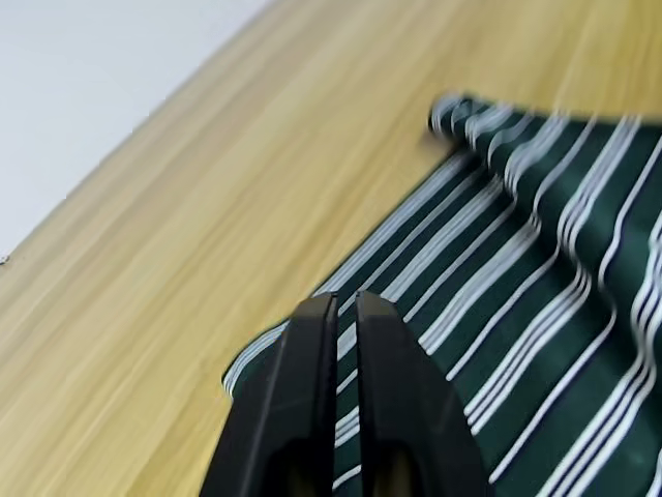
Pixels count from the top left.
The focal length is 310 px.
The striped cloth near (538, 289) sits 16 centimetres from the camera.
Checking the spot at pixel (180, 346) against the spot at pixel (2, 197), the one with less depth is the spot at pixel (180, 346).
Measured in 3D, the distance from the spot at pixel (276, 217) to the striped cloth near (538, 289) is 20 centimetres.
The spot at pixel (369, 343) appears at a camera distance of 7 centimetres.
